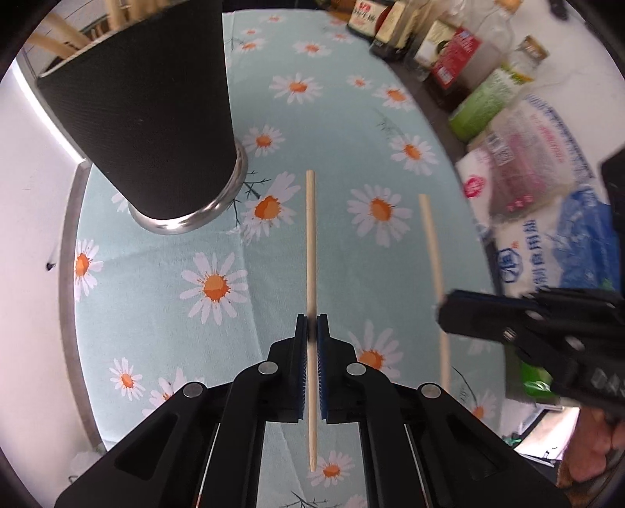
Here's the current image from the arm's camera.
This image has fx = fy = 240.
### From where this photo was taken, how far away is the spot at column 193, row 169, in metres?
0.135 metres.

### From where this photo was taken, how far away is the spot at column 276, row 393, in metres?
0.072 metres.

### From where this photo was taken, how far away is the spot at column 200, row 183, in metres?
0.152 metres.

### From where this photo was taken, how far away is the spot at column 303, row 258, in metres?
0.189 metres.

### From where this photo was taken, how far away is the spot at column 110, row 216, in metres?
0.168 metres.

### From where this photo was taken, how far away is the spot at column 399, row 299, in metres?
0.195 metres.

